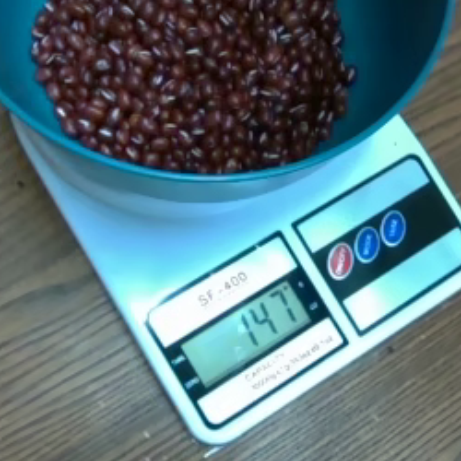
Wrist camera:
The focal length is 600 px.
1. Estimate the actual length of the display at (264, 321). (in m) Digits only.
0.052
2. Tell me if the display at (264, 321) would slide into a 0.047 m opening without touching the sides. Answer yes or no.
Yes.
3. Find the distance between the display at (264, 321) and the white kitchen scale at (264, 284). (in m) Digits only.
0.015
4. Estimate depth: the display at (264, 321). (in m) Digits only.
0.247
